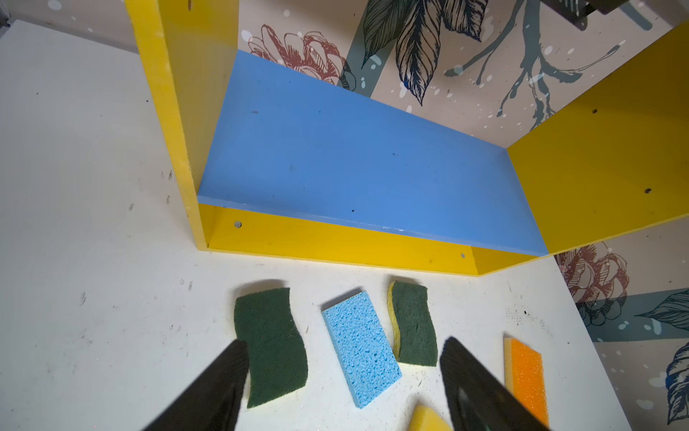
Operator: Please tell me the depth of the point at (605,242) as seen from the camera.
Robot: Roughly 59.9 centimetres.
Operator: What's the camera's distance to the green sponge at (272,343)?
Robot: Roughly 29.0 centimetres.
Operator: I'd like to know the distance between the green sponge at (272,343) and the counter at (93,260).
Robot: Roughly 22.2 centimetres.
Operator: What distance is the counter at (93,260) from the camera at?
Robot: Roughly 27.6 centimetres.
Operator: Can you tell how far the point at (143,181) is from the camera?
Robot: Roughly 33.0 centimetres.
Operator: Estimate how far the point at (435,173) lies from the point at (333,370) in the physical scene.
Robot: Roughly 29.3 centimetres.
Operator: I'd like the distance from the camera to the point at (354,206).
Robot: Roughly 27.2 centimetres.
